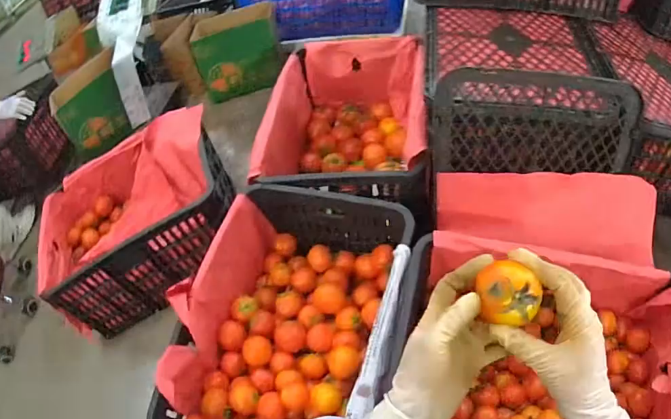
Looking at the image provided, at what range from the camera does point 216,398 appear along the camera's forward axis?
64.7 centimetres

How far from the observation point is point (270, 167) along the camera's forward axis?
86.3 cm

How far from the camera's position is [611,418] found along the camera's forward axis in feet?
0.851

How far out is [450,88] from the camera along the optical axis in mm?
604

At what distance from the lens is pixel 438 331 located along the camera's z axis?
11.61 inches

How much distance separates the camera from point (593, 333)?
282 mm

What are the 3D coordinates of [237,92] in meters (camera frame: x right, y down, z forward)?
(-0.365, -0.423, 1.443)

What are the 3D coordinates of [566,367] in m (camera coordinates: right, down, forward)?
(0.183, 0.124, 0.281)

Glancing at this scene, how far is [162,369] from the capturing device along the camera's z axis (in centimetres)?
58.3

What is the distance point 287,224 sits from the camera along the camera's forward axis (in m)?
0.858

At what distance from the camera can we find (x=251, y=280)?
85.0 cm

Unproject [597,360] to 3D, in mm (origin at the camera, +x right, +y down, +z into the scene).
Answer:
(212, 119, 275)
